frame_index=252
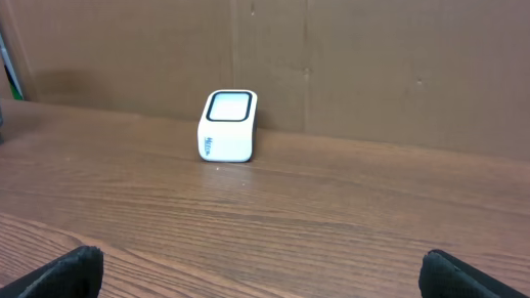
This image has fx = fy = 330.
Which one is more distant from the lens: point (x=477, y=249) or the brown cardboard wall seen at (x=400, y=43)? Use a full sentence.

Between point (x=477, y=249) and the brown cardboard wall seen at (x=400, y=43), the one lying at greater depth is the brown cardboard wall seen at (x=400, y=43).

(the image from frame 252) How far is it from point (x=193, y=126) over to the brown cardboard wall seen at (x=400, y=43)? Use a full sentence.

distance from point (x=193, y=126) to the brown cardboard wall seen at (x=400, y=43) is roughly 42.4 centimetres

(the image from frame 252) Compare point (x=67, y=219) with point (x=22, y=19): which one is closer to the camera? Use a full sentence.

Between point (x=22, y=19) and point (x=67, y=219), the nearer to the camera turns out to be point (x=67, y=219).

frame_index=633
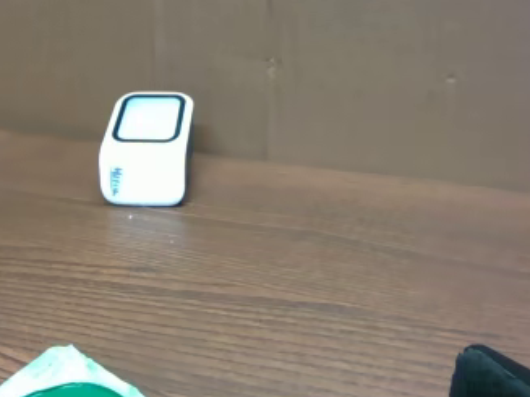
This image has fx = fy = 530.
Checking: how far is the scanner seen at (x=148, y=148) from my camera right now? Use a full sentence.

The camera sees the scanner seen at (x=148, y=148) at a depth of 52.2 centimetres.

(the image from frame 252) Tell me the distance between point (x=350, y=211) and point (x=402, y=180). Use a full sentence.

The distance from point (x=350, y=211) to point (x=402, y=180) is 11.7 centimetres.

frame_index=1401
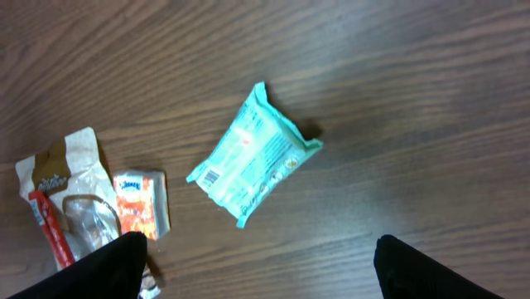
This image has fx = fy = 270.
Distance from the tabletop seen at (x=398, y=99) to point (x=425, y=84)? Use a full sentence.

The tabletop seen at (x=398, y=99) lies at a distance from point (x=425, y=84) of about 2.3 centimetres.

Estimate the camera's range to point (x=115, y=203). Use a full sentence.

The depth at point (x=115, y=203) is 33.0 centimetres.

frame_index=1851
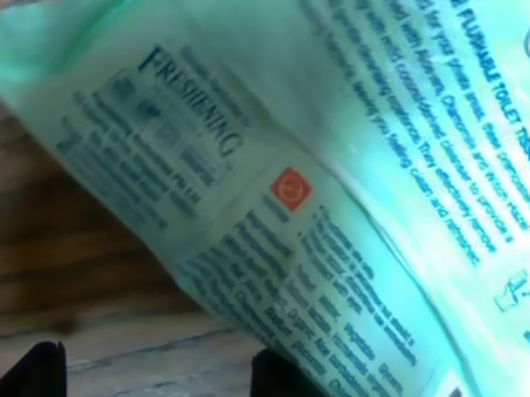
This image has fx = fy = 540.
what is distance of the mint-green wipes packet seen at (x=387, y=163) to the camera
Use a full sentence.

The mint-green wipes packet seen at (x=387, y=163) has a depth from the camera of 8.6 centimetres.

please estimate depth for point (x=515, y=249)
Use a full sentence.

Point (x=515, y=249) sits 9.6 centimetres from the camera.

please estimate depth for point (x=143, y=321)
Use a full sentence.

In this image, the depth of point (x=143, y=321) is roughly 10.6 centimetres.

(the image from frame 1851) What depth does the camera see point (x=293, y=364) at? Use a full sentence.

Point (x=293, y=364) has a depth from the camera of 8.7 centimetres.

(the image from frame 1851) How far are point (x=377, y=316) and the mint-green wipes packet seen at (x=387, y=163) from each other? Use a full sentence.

Between point (x=377, y=316) and the mint-green wipes packet seen at (x=387, y=163), the distance is 2.5 centimetres.

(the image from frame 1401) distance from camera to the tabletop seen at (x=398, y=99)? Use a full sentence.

The photo places the tabletop seen at (x=398, y=99) at a depth of 22.1 centimetres.

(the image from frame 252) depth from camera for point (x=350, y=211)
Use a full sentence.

The z-distance from the camera to point (x=350, y=211) is 42.5 centimetres.

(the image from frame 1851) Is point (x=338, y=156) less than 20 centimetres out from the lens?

Yes.

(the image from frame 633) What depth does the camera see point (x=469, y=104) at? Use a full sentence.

The range from the camera to point (x=469, y=104) is 57.4 centimetres.

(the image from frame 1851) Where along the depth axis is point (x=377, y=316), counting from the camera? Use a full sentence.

Looking through the camera, point (x=377, y=316) is about 9.3 centimetres away.

